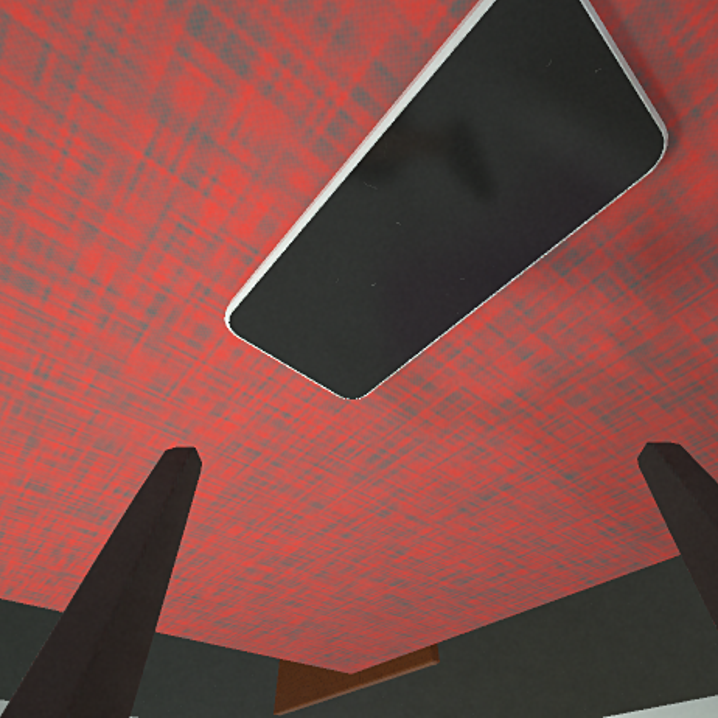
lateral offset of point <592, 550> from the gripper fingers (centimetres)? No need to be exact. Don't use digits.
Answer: right: sixteen centimetres
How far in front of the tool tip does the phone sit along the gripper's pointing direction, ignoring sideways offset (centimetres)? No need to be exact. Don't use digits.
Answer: eight centimetres
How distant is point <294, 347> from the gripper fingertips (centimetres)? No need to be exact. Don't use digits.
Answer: ten centimetres
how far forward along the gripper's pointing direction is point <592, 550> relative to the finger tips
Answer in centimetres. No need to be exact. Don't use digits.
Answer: nine centimetres
